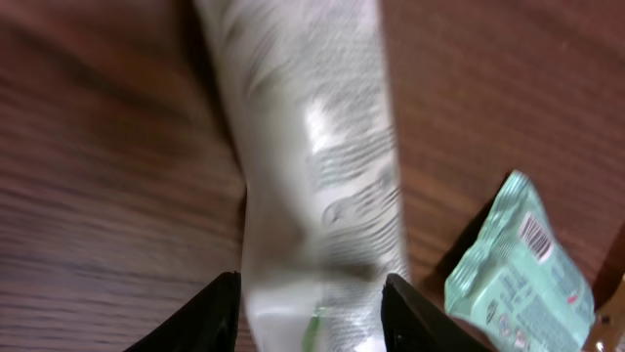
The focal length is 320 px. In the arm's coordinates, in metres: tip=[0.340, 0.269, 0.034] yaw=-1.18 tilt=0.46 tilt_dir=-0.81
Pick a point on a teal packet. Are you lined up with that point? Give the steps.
Teal packet: pixel (518, 288)
Where the gripper would land: (280, 252)
Gap right in the picture ≈ 0.131 m
Gap up in the picture ≈ -0.045 m
Picture right, in the arm's axes = (cos(yaw), sin(yaw)) = (cos(-1.18), sin(-1.18)) = (0.381, -0.925)
Picture up, in the arm's axes = (-sin(yaw), cos(yaw)) = (0.925, 0.381)
Move = gap right · picture right + gap up · picture up = 0.131 · (0.381, -0.925) + (-0.045) · (0.925, 0.381) = (0.008, -0.138) m
Target = tip + move = (0.340, 0.269) + (0.008, -0.138) = (0.348, 0.131) m
Length of the move = √(0.008² + (-0.138)²) = 0.138 m
Lined up (within 0.02 m)? 0.138 ≥ 0.02, so no
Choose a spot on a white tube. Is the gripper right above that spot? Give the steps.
White tube: pixel (324, 254)
Where the gripper would land: (280, 252)
Gap right in the picture ≈ 0.015 m
Gap up in the picture ≈ -0.001 m
Picture right, in the arm's axes = (cos(yaw), sin(yaw)) = (cos(-1.18), sin(-1.18)) = (0.381, -0.925)
Picture up, in the arm's axes = (-sin(yaw), cos(yaw)) = (0.925, 0.381)
Move = gap right · picture right + gap up · picture up = 0.015 · (0.381, -0.925) + (-0.001) · (0.925, 0.381) = (0.005, -0.014) m
Target = tip + move = (0.340, 0.269) + (0.005, -0.014) = (0.345, 0.255) m
Length of the move = √(0.005² + (-0.014)²) = 0.015 m
Lined up (within 0.02 m)? 0.015 < 0.02, so yes
